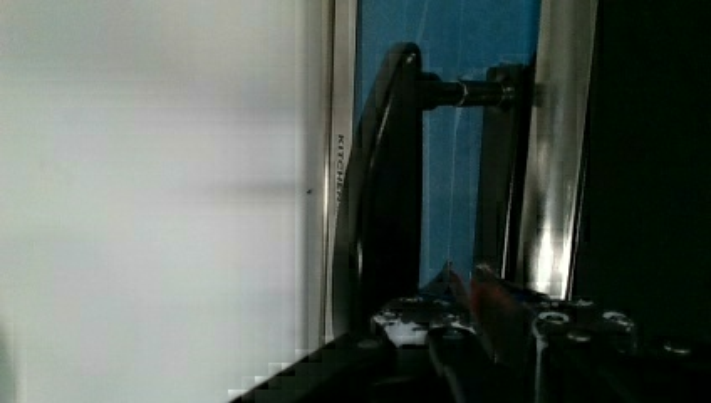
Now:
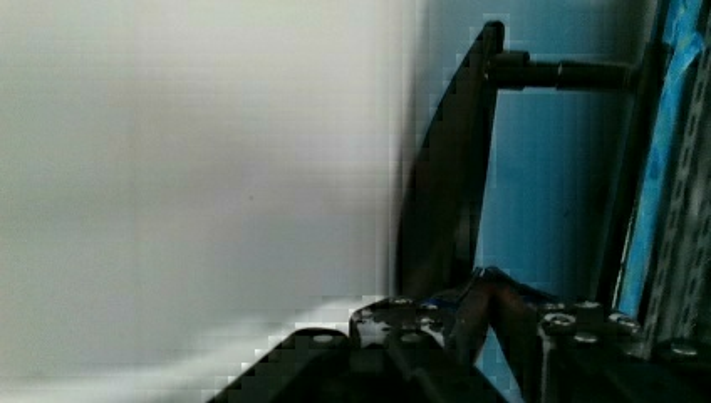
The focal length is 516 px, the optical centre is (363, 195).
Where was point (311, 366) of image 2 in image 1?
on the gripper
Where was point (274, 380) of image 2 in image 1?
on the gripper
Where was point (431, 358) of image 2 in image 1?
on the gripper
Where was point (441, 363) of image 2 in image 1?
on the gripper
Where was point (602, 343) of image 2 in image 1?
on the gripper
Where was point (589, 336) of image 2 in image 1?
on the gripper
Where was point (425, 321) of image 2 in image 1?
on the gripper
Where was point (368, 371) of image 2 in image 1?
on the gripper
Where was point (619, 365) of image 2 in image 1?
on the gripper
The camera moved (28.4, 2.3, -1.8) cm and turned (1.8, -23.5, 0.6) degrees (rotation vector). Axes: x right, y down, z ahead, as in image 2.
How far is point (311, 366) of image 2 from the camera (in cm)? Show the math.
Match in image 1: it moves with the camera, so can't triangulate
Depth by eye: about 9.8 cm
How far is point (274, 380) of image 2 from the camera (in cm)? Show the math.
Match in image 1: it moves with the camera, so can't triangulate
Depth by eye: about 9.3 cm
